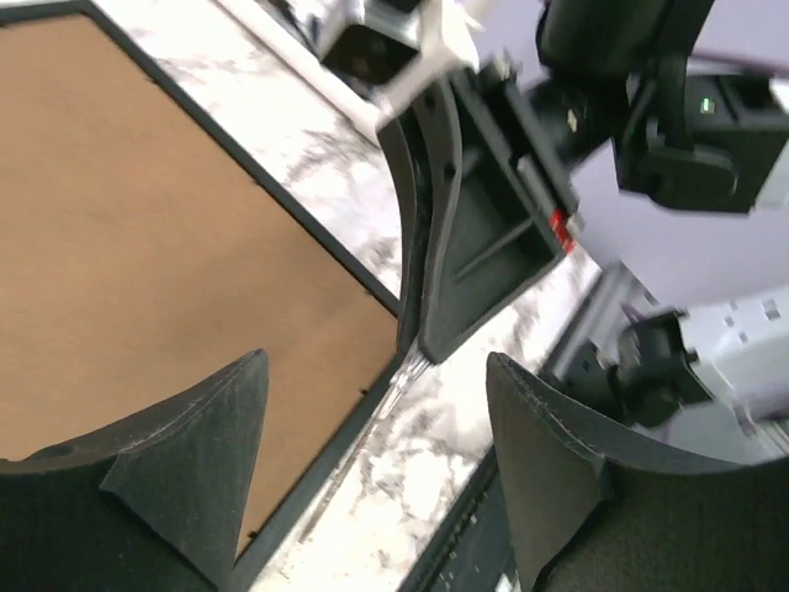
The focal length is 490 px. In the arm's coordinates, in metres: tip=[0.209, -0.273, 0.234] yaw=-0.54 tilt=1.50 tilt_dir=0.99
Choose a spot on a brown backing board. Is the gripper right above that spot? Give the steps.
Brown backing board: pixel (152, 265)
Going straight down, the gripper lands at: (219, 501)
Gap right in the picture ≈ -0.080 m
Gap up in the picture ≈ 0.153 m
Picture right, in the arm's axes = (cos(yaw), sin(yaw)) = (cos(-0.54), sin(-0.54)) = (0.858, -0.514)
Picture up, in the arm's axes = (-sin(yaw), cos(yaw)) = (0.514, 0.858)
Move = gap right × picture right + gap up × picture up = -0.080 × (0.858, -0.514) + 0.153 × (0.514, 0.858) = (0.010, 0.172) m
New position = tip + move = (0.209, -0.273) + (0.010, 0.172) = (0.219, -0.101) m
Length of the move = √(0.010² + 0.172²) = 0.172 m
Lined up (within 0.02 m)? 0.172 ≥ 0.02, so no
